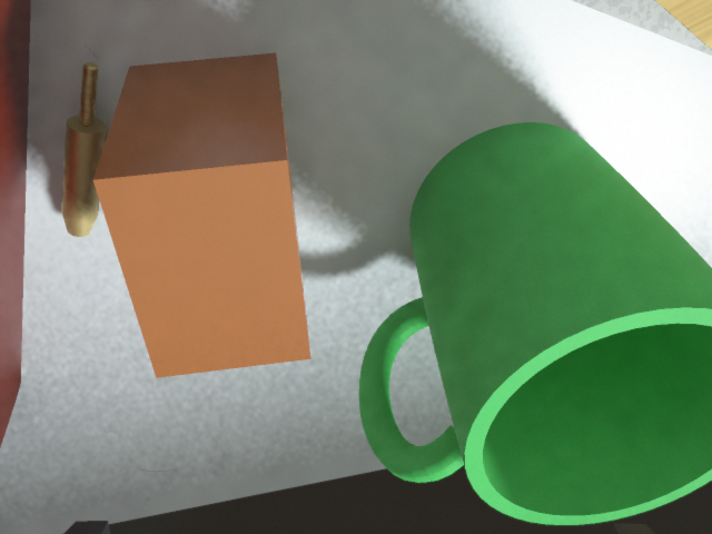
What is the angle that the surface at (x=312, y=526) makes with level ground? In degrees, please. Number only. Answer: 90
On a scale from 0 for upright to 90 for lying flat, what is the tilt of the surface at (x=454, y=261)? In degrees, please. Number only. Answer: 3
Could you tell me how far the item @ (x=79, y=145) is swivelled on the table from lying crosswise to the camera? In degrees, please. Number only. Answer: 74
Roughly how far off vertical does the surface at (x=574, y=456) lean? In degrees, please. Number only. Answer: 2
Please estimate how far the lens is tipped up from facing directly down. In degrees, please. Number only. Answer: 39
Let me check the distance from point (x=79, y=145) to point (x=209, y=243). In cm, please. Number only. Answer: 6
